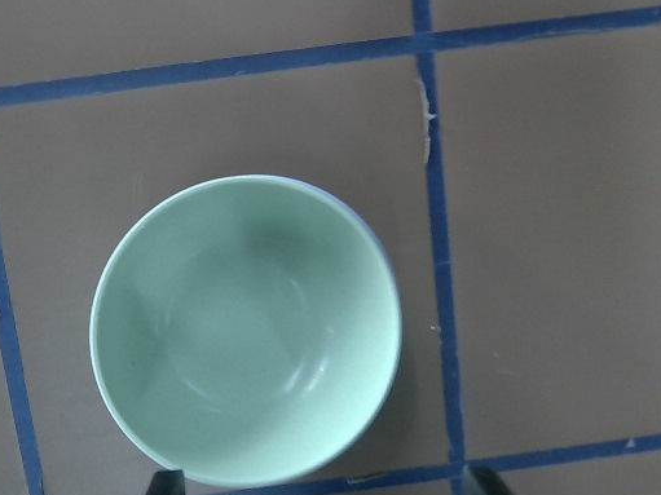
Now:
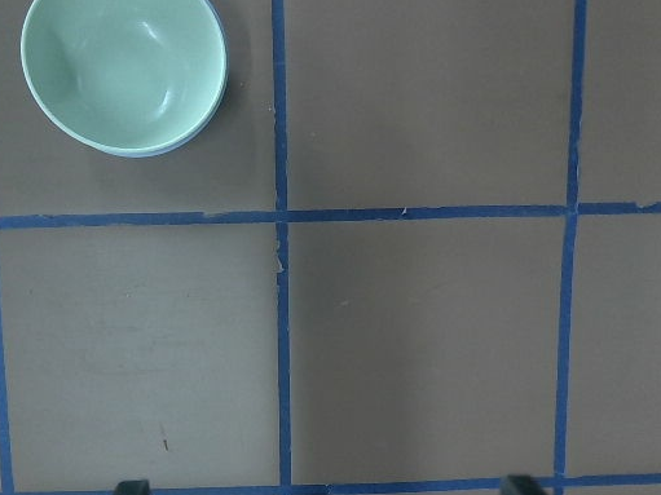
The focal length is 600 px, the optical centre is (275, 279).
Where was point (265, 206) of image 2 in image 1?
[434, 458]
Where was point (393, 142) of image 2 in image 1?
[611, 354]
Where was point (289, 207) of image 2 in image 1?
[467, 456]
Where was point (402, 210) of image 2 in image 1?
[627, 442]
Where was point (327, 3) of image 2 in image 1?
[506, 171]
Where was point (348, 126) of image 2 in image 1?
[545, 338]
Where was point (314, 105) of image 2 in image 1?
[496, 315]
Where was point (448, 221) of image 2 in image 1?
out of view
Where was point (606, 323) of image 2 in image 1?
out of view
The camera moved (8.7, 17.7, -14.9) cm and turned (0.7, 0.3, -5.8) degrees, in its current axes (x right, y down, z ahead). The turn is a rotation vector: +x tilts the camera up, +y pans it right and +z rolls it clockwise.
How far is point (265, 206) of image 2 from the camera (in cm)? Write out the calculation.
Same point in image 1: (434, 458)
Lens distortion: small
With the camera's turn undone = (434, 458) rotated by (-0.7, -0.3, 5.8) degrees = (412, 481)
Parallax in y = 481 - 206 = 275 px
Pixels from centre = 481 - 279 = 202 px
Depth = (focal length × move down - pixels from centre × move ahead) / parallax = (600 × 17.7 - 202 × (-14.9)) / 275 = (10620 - (-3009.8)) / 275 = 13629.8 / 275 = 49.6 cm
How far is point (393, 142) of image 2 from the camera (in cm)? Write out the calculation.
Same point in image 1: (611, 354)
Lens distortion: small
With the camera's turn undone = (611, 354) rotated by (-0.7, -0.3, 5.8) degrees = (598, 395)
Parallax in y = 395 - 142 = 253 px
Pixels from centre = 395 - 279 = 116 px
Depth = (focal length × move down - pixels from centre × move ahead) / parallax = (600 × 17.7 - 116 × (-14.9)) / 253 = (10620 - (-1728.4)) / 253 = 12348.4 / 253 = 48.8 cm
